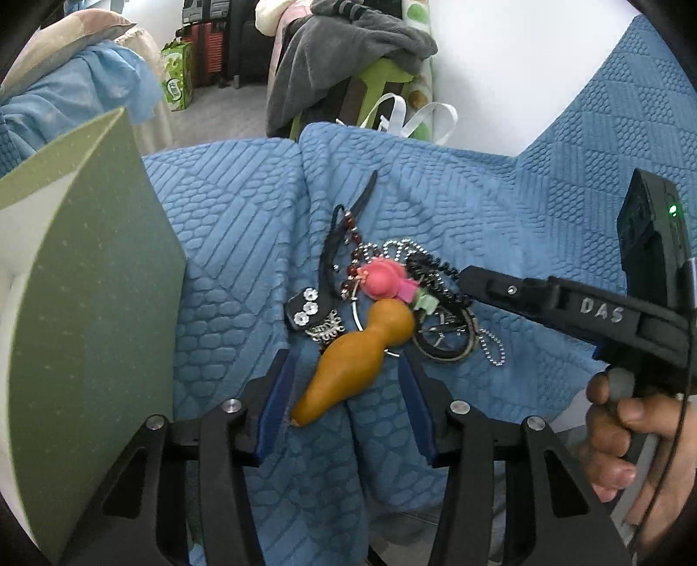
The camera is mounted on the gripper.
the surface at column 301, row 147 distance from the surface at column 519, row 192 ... 31.7 cm
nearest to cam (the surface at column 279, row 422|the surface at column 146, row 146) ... the surface at column 279, row 422
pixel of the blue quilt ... column 243, row 243
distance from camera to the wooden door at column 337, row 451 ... can't see any wooden door
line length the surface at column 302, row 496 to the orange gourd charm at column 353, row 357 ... 8.1 cm
